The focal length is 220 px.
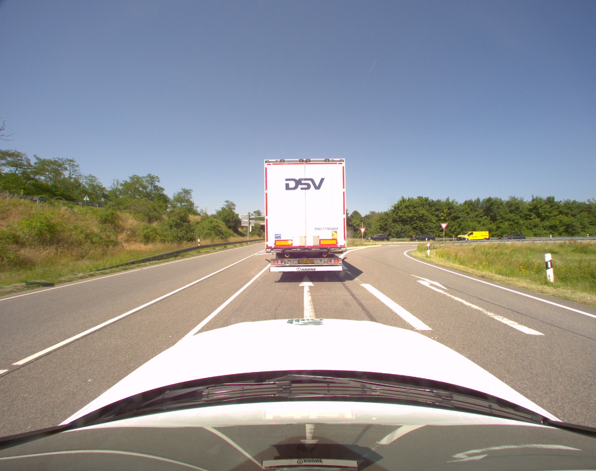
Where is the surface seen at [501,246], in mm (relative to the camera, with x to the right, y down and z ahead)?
(26187, 1628, 29315)

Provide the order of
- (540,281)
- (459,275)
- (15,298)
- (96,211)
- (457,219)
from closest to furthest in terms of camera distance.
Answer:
(15,298) < (540,281) < (459,275) < (96,211) < (457,219)

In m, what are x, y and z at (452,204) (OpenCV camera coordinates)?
(34.65, -6.70, 51.28)

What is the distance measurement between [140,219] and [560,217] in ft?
258

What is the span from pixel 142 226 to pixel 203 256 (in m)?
9.89

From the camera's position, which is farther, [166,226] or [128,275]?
[166,226]

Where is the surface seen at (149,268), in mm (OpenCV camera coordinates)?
(-7764, 1700, 11364)

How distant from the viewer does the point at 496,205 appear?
5257 cm

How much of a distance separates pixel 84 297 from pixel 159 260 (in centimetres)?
877

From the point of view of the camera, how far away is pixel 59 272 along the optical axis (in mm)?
9684

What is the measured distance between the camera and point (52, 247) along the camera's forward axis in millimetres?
12126

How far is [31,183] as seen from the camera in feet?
83.1

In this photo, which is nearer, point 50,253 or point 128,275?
point 128,275

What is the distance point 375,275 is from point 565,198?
255 feet

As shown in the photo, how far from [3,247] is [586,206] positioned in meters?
91.3

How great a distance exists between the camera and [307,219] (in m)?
7.52

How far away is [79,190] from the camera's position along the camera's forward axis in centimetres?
3613

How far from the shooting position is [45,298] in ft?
19.0

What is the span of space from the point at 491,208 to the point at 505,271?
59.6 metres

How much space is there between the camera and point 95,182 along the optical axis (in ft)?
132

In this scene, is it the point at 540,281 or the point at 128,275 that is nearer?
the point at 540,281

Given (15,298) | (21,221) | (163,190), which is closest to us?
(15,298)

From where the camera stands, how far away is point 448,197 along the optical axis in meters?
54.9
